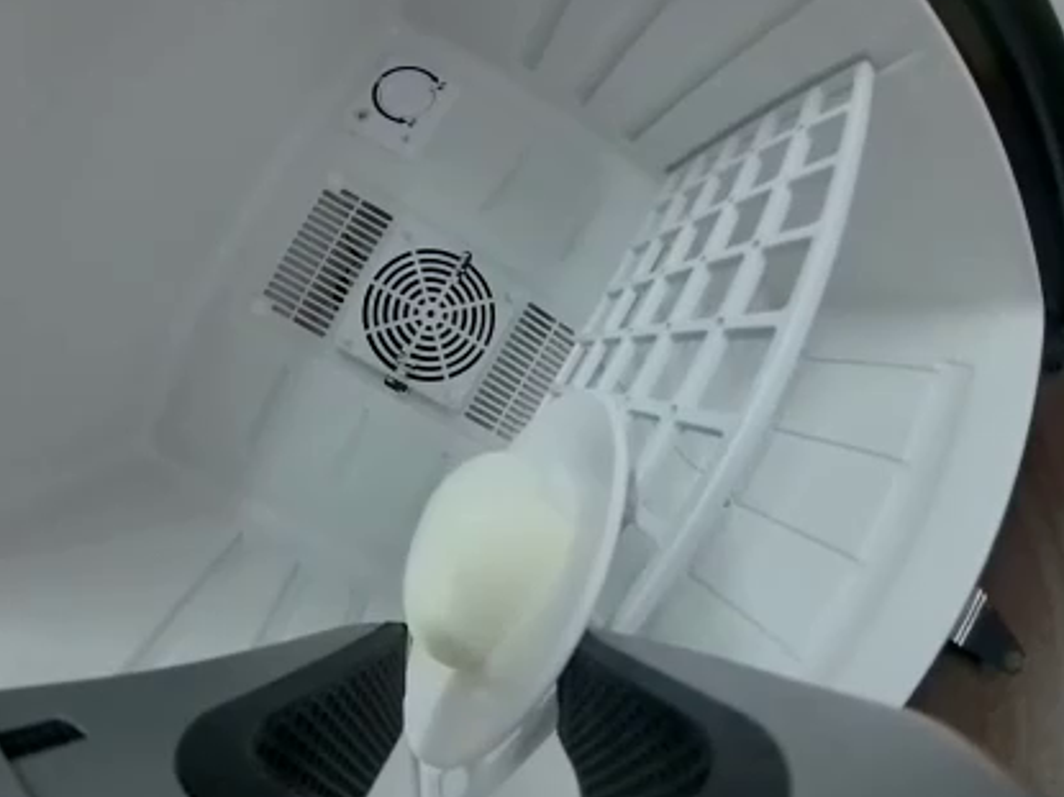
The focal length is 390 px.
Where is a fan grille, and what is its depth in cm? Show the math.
Location: (426, 306)
Opposite edges: (362, 315), (493, 315)
Apparent size = 493 - 362 = 131 px
Real size ≈ 8.2 cm
Depth = focal length * real size / apparent size = 390 * 8.2 / 131 = 24.4 cm
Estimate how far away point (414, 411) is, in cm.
24.6
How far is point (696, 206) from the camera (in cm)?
17.3
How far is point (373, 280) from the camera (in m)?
0.22
